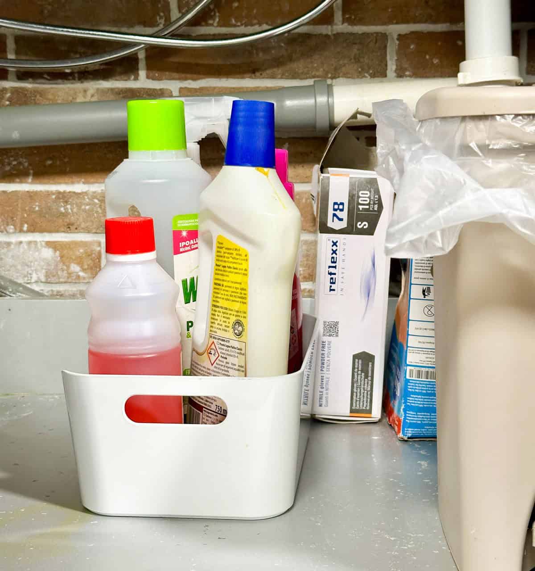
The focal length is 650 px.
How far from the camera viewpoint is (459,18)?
86cm

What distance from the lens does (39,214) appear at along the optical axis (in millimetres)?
929

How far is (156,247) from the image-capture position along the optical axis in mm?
599

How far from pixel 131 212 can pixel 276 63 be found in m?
0.39

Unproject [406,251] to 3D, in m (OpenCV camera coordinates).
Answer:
(0.09, -0.02, 0.42)

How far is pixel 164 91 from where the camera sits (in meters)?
0.90

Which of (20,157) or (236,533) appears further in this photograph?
(20,157)

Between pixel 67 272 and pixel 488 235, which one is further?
pixel 67 272

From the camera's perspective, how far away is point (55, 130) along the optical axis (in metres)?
0.85

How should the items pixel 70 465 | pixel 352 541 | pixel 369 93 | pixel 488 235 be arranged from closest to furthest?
pixel 488 235 → pixel 352 541 → pixel 70 465 → pixel 369 93

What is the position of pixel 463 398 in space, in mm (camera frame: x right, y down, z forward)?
(137, 79, 452)

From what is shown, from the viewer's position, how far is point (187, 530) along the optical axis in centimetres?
54

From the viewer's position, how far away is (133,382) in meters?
0.52

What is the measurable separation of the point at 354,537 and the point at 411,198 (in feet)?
0.93

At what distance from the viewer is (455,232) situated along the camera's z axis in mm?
420

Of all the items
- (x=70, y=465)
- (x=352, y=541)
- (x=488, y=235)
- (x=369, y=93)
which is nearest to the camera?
(x=488, y=235)

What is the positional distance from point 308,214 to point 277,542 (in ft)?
1.67

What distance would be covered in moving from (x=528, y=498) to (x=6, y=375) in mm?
666

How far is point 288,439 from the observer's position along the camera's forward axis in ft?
1.74

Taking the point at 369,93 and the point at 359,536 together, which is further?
the point at 369,93

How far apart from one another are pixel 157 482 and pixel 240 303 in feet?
0.54

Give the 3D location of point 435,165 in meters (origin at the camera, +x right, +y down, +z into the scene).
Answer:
(0.11, -0.08, 0.43)

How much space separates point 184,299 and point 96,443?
150 mm
